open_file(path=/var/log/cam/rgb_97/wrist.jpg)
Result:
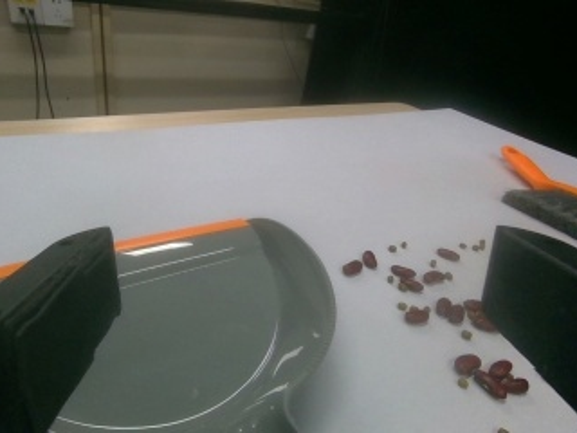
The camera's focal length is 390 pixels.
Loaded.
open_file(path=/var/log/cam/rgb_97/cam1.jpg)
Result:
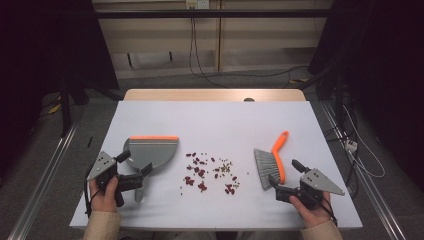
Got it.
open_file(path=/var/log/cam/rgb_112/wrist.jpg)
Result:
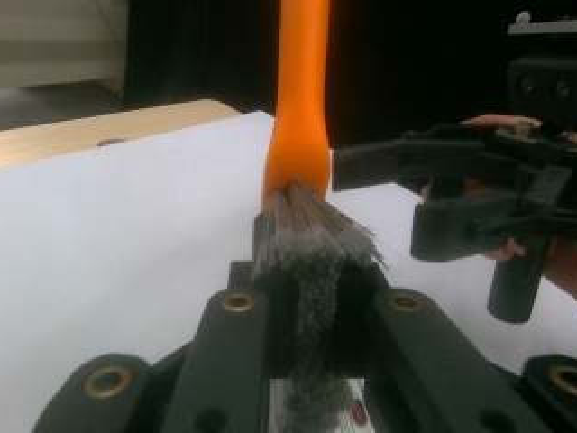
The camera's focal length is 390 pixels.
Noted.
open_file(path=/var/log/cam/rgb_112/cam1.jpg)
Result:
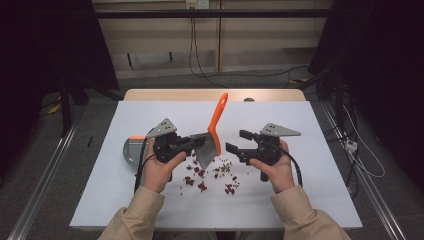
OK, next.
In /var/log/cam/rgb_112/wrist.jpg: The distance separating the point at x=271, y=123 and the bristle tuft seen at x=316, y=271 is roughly 536 mm.
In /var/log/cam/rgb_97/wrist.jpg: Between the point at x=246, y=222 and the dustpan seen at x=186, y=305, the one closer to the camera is the dustpan seen at x=186, y=305.
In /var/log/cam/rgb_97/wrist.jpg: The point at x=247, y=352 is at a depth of 189 mm.
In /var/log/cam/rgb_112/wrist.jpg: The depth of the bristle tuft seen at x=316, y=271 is 79 mm.
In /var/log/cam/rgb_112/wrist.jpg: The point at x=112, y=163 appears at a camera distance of 386 mm.
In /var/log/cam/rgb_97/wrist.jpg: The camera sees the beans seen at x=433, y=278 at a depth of 271 mm.
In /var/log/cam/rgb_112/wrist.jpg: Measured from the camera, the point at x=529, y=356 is 347 mm away.
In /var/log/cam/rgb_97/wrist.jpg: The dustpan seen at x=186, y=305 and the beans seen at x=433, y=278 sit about 166 mm from each other.
